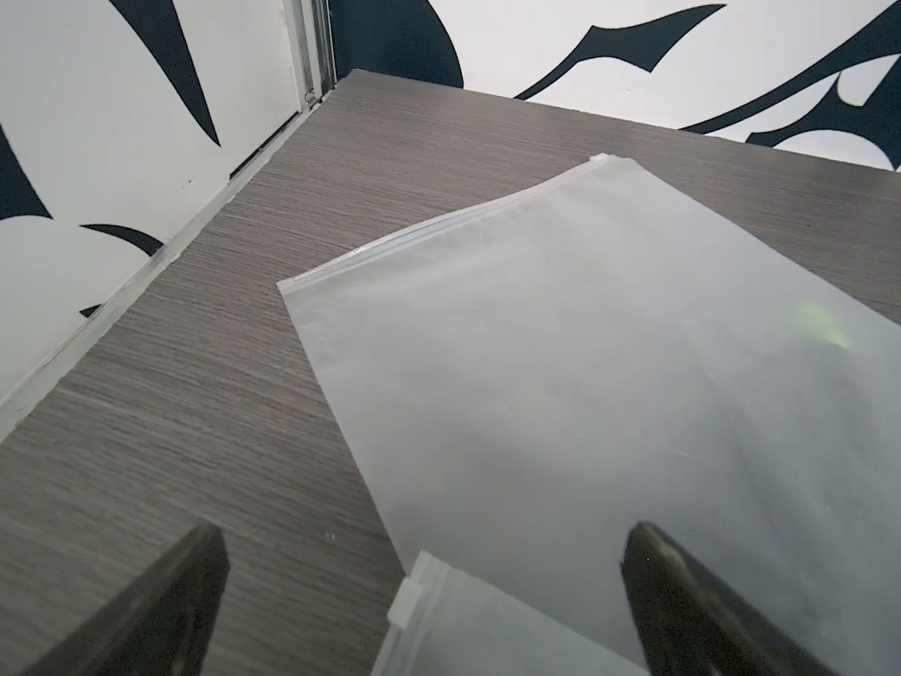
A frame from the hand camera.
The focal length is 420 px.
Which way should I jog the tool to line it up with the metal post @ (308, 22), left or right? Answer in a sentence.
Relative to the gripper, the metal post @ (308, 22) is on the left.
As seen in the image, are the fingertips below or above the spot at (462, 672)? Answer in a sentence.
The fingertips appear above the spot at (462, 672) in the image.
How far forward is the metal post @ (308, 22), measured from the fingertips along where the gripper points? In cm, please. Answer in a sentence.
The approach-axis offset between the TCP and the metal post @ (308, 22) is 40.4 cm.
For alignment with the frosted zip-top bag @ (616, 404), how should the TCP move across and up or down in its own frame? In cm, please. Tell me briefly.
Move the gripper 8.8 cm right and 2.9 cm down.
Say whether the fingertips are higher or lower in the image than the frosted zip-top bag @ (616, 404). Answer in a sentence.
The fingertips are lower in the image.
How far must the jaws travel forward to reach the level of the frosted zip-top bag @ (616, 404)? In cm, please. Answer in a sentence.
The remaining forward travel before the fingers are even with the frosted zip-top bag @ (616, 404) is 8.5 cm.
